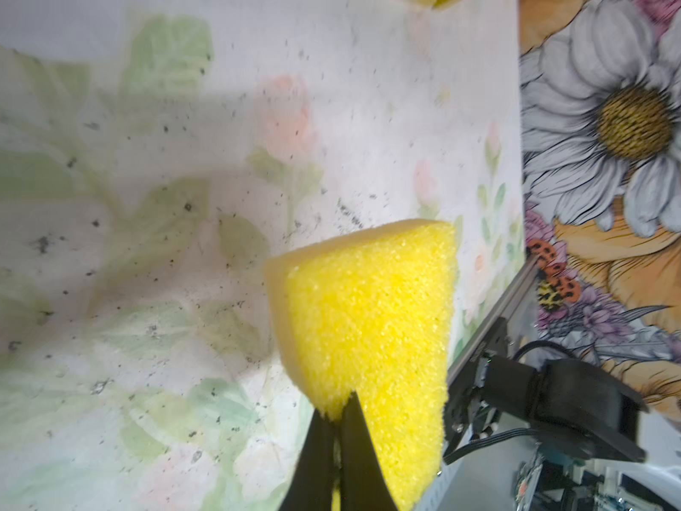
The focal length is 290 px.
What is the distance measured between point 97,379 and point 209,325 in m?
0.047

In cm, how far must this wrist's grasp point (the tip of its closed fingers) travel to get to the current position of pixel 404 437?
3.0

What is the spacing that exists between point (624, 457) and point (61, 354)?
0.428 metres

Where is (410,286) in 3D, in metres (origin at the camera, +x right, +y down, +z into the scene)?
(0.023, 0.010, 0.097)

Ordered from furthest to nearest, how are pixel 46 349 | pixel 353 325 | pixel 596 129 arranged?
1. pixel 596 129
2. pixel 46 349
3. pixel 353 325

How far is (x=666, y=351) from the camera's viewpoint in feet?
1.675

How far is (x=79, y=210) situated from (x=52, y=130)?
0.092ft

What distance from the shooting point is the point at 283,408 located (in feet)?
0.610

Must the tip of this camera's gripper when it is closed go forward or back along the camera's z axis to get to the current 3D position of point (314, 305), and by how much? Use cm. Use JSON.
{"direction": "back", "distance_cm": 1.8}

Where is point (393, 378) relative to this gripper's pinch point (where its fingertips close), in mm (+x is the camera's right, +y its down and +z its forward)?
(19, -9, 2)

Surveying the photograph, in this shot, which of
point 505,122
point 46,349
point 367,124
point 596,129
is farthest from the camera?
point 596,129

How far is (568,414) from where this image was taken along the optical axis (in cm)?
28.8

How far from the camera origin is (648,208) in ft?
1.505

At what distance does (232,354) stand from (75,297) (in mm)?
74

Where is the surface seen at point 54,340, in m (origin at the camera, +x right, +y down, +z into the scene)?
(-0.110, 0.031, 0.110)

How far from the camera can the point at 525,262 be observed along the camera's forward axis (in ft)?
1.869

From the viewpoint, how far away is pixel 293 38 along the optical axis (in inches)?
6.62

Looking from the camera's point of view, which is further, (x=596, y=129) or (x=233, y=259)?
(x=596, y=129)

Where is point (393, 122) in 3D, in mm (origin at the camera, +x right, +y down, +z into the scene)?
(45, -105, 239)

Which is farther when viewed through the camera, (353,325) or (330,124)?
(330,124)

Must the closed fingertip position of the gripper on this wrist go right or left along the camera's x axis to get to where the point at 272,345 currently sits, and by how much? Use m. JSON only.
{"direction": "left", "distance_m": 0.040}

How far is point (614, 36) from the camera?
41.5 centimetres

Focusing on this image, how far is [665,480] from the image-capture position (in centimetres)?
27.9

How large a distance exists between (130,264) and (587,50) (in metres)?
0.645

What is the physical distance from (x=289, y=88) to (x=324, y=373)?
155 mm

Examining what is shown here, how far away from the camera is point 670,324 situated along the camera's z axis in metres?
0.493

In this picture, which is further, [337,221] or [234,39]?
[337,221]
